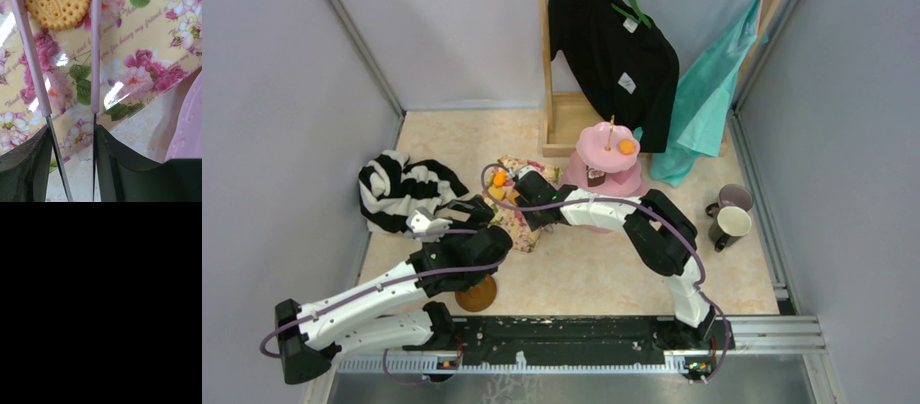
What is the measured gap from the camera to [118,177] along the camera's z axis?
2.80 inches

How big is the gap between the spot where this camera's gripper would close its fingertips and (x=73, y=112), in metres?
0.019

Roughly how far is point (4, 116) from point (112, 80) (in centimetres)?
10.3

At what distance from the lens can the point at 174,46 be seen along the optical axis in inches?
6.22

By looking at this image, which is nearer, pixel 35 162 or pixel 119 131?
pixel 35 162

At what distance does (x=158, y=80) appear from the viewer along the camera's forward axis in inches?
6.30

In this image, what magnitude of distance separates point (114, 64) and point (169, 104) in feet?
0.209

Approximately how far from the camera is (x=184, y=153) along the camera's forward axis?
173 millimetres

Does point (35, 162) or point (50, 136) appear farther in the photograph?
point (50, 136)

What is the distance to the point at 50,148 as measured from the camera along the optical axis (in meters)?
0.127

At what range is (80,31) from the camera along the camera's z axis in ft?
0.479

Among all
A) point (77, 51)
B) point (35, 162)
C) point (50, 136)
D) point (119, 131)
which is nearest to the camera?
point (35, 162)

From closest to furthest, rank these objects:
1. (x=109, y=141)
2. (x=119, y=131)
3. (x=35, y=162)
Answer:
1. (x=35, y=162)
2. (x=109, y=141)
3. (x=119, y=131)

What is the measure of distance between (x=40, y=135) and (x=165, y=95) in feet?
0.380

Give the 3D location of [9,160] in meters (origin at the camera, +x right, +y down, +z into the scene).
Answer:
(-0.038, 0.025, 0.072)

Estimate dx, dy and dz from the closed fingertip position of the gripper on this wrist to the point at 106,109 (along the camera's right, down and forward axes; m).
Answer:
(0.027, -0.014, 0.018)

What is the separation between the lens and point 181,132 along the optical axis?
163mm

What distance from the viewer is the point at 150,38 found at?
0.154 m

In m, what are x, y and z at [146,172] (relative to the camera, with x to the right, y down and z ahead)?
(0.011, 0.017, 0.045)

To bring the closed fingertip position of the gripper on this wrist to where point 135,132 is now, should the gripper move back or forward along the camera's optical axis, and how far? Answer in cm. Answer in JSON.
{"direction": "forward", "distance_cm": 3.0}

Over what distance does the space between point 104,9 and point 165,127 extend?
0.385ft

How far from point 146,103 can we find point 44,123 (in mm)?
91

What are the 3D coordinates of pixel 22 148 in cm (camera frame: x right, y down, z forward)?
(-4.0, 2.4, 8.8)

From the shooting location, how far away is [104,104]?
164 millimetres

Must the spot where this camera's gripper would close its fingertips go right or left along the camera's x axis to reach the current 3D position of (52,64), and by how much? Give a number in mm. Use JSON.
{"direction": "left", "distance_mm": 19}

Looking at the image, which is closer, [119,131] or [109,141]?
[109,141]

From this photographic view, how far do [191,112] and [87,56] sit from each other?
0.324 ft
